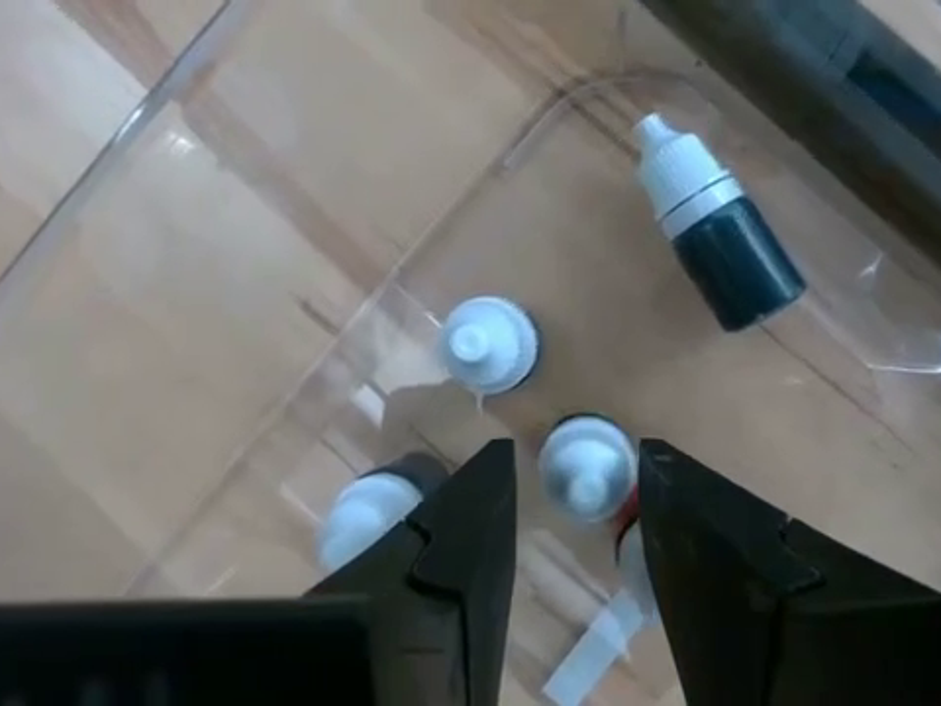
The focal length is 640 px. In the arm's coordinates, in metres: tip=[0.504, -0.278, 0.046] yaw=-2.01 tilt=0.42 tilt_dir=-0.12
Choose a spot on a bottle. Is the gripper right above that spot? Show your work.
Bottle: at (585, 467)
Where the gripper would land: (577, 462)
Offset right in the image ≈ 0.001 m
Offset up in the image ≈ 0.000 m
Image right, in the arm's axes = (cos(yaw), sin(yaw)) = (cos(-2.01), sin(-2.01)) = (-0.425, -0.905)
Image up, in the arm's axes = (-sin(yaw), cos(yaw)) = (0.905, -0.425)
Move = offset right · image right + offset up · image up = 0.001 · (-0.425, -0.905) + 0.000 · (0.905, -0.425) = (0.000, -0.001) m
Target = tip + move = (0.504, -0.278) + (0.000, -0.001) = (0.504, -0.279) m
Distance to move = √(0.000² + (-0.001)²) = 0.001 m
Lined up (within 0.02 m)? 0.001 < 0.02, so yes
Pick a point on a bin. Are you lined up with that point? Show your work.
Bin: at (179, 234)
Where the gripper would land: (577, 462)
Offset right in the image ≈ -0.102 m
Offset up in the image ≈ 0.050 m
Image right, in the arm's axes = (cos(yaw), sin(yaw)) = (cos(-2.01), sin(-2.01)) = (-0.425, -0.905)
Image up, in the arm's axes = (-sin(yaw), cos(yaw)) = (0.905, -0.425)
Move = offset right · image right + offset up · image up = -0.102 · (-0.425, -0.905) + 0.050 · (0.905, -0.425) = (0.089, 0.071) m
Target = tip + move = (0.504, -0.278) + (0.089, 0.071) = (0.593, -0.207) m
Distance to move = √(0.089² + 0.071²) = 0.114 m
Lined up (within 0.02 m)? 0.114 ≥ 0.02, so no
